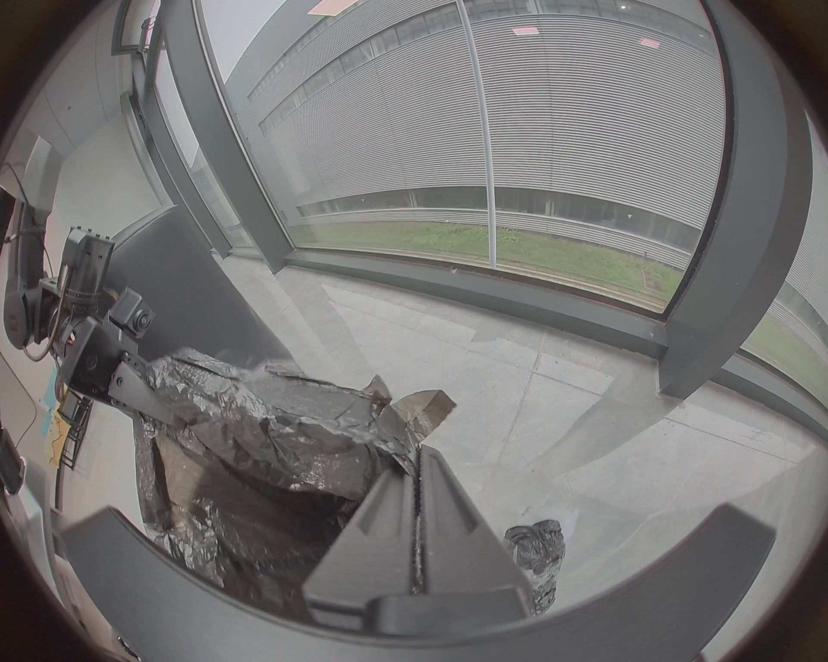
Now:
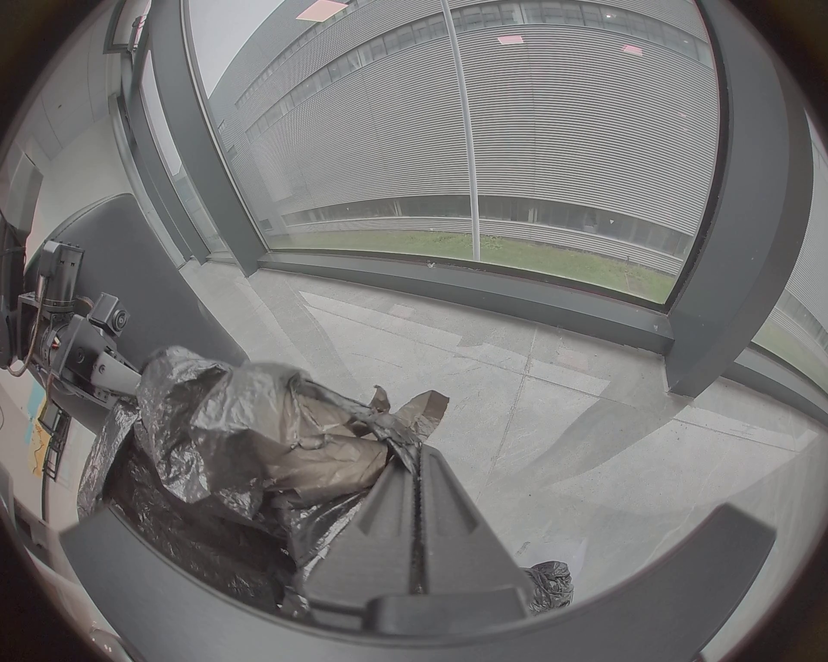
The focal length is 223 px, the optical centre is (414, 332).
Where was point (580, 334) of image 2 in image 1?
[584, 338]
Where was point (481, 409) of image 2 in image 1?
[493, 401]
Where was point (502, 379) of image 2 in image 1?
[512, 376]
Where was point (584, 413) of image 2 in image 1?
[582, 408]
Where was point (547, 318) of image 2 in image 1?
[555, 322]
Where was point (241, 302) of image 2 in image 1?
[268, 298]
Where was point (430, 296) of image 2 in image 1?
[449, 298]
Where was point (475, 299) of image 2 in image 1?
[490, 303]
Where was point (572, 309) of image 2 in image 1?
[577, 315]
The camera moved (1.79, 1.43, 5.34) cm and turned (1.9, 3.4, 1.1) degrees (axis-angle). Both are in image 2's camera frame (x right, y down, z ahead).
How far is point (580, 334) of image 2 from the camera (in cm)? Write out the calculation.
Same point in image 1: (584, 338)
Lens distortion: too large to triangulate
Depth by eye ≈ 34.7 cm
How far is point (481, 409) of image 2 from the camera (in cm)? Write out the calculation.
Same point in image 1: (493, 401)
Lens distortion: small
Corrected for the turn = (493, 401) rotated by (-1.9, -3.4, -1.1) degrees = (481, 406)
Parallax in y = 406 − 409 = -3 px, too small to triangulate
Depth by eye ≈ 30.5 cm
